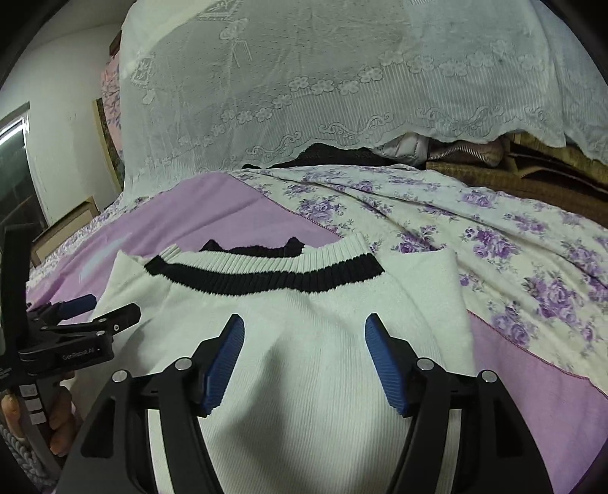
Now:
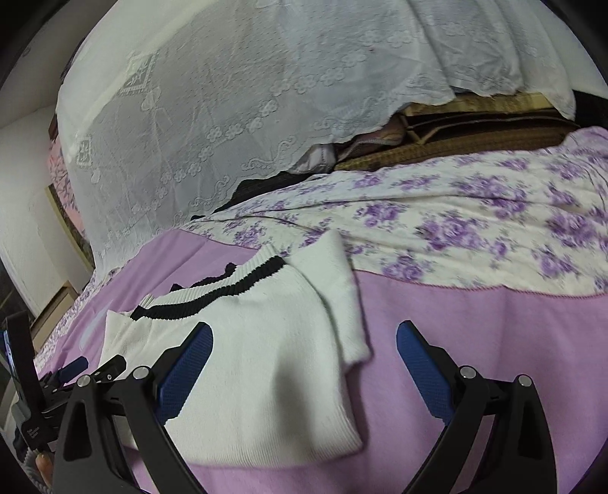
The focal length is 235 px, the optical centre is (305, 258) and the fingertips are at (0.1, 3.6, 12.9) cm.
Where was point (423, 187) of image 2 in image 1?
[538, 234]
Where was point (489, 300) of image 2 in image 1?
[575, 389]
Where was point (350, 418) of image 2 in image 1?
out of view
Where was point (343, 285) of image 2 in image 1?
[461, 330]
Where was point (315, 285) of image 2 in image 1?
[426, 317]
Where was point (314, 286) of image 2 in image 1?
[424, 318]
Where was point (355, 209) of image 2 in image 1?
[463, 227]
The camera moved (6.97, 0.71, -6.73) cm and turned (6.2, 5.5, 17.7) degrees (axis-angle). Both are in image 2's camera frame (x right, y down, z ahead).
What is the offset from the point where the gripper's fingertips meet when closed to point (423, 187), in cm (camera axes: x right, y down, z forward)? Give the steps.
Match in image 1: (538, 234)
Lens distortion: too large to triangulate
Depth by eye ≈ 24.8 cm
Right of the camera ≈ 14.1 cm
Down from the camera ≈ -8.6 cm
Offset = (right, down, depth) - fingertips = (14.1, -8.6, 24.8) - (0.1, 3.6, 12.9) = (14.0, -12.2, 11.9) cm
If I closed now, would that point be between the fingertips? no
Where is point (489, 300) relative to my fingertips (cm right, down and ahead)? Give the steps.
Match in image 1: (575, 389)
Lens distortion: too large to triangulate
Depth by eye ≈ 13.2 cm
Right of the camera ≈ 13.6 cm
Down from the camera ≈ 3.0 cm
Offset = (right, down, depth) - fingertips = (13.6, 3.0, 13.2) - (0.1, 3.6, 12.9) = (13.5, -0.6, 0.3) cm
If I closed now, would that point be between the fingertips? no
